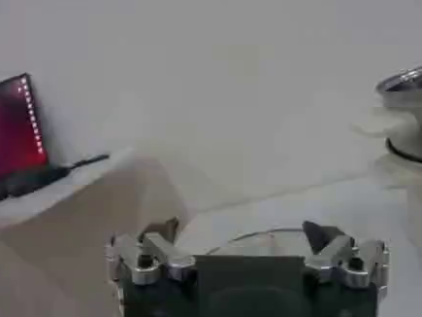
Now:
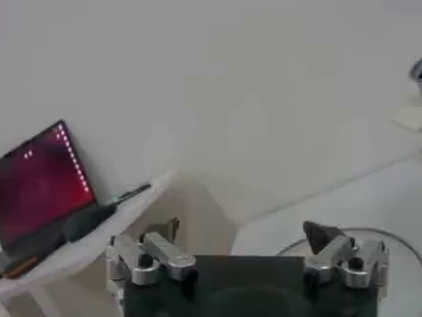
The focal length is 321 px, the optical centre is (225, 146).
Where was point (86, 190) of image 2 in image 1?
[40, 150]
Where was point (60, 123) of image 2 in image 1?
[24, 77]
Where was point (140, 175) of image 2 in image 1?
[100, 146]
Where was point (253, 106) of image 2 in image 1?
[227, 97]
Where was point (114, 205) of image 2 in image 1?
[67, 169]
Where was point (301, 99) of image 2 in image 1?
[273, 100]
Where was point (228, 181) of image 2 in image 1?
[188, 167]
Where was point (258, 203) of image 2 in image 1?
[214, 194]
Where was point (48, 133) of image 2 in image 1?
[9, 85]
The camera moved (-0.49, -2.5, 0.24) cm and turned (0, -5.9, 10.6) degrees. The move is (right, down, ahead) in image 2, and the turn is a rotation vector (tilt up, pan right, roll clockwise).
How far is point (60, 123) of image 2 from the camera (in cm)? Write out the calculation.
In image 1: (24, 77)
Lens distortion: small
Corrected for the turn = (24, 77) rotated by (0, 5.9, -10.6) degrees = (59, 114)
Parallax in y = 114 - 123 = -9 px, too small to triangulate
Estimated depth ~ 84.9 cm
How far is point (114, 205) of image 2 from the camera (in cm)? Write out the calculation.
In image 1: (67, 169)
Lens distortion: small
Corrected for the turn = (67, 169) rotated by (0, 5.9, -10.6) degrees = (113, 193)
Parallax in y = 193 - 205 = -12 px
Pixels from centre = 193 - 146 = 47 px
Depth = (focal length * move down - pixels from centre * move ahead) / parallax = (321 * (-2.5) - 47 * 0.24) / (-12) = (-802.5 - 11.28) / (-12) = -813.78 / (-12) = 67.8 cm
